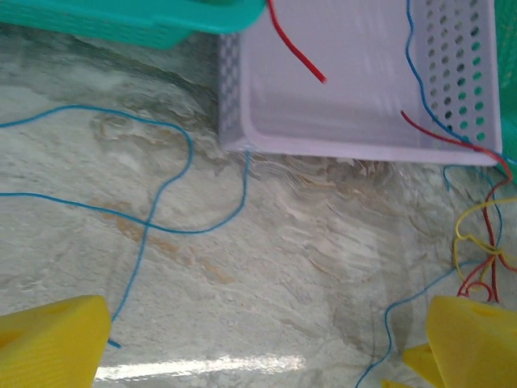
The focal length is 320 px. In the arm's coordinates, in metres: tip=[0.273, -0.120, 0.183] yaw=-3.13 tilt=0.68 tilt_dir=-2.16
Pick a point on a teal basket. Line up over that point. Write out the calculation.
Teal basket: at (128, 16)
Where the gripper would land: (176, 260)
Gap right in the image ≈ -0.042 m
Gap up in the image ≈ 0.121 m
Image right, in the arm's axes = (cos(yaw), sin(yaw)) = (cos(-3.13), sin(-3.13)) = (-1.000, -0.012)
Image up, in the arm's axes = (-sin(yaw), cos(yaw)) = (0.012, -1.000)
Move = gap right × image right + gap up × image up = -0.042 × (-1.000, -0.012) + 0.121 × (0.012, -1.000) = (0.043, -0.120) m
Target = tip + move = (0.273, -0.120) + (0.043, -0.120) = (0.316, -0.240) m
Distance to move = √(0.043² + (-0.120)²) = 0.127 m
Already lined up (within 0.02 m)? 0.127 ≥ 0.02, so no
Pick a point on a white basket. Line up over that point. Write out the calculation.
White basket: at (277, 109)
Where the gripper would land: (176, 260)
Gap right in the image ≈ 0.085 m
Gap up in the image ≈ 0.132 m
Image right, in the arm's axes = (cos(yaw), sin(yaw)) = (cos(-3.13), sin(-3.13)) = (-1.000, -0.012)
Image up, in the arm's axes = (-sin(yaw), cos(yaw)) = (0.012, -1.000)
Move = gap right × image right + gap up × image up = 0.085 × (-1.000, -0.012) + 0.132 × (0.012, -1.000) = (-0.083, -0.133) m
Target = tip + move = (0.273, -0.120) + (-0.083, -0.133) = (0.190, -0.253) m
Distance to move = √((-0.083)² + (-0.133)²) = 0.157 m
Already lined up (within 0.02 m)? 0.157 ≥ 0.02, so no
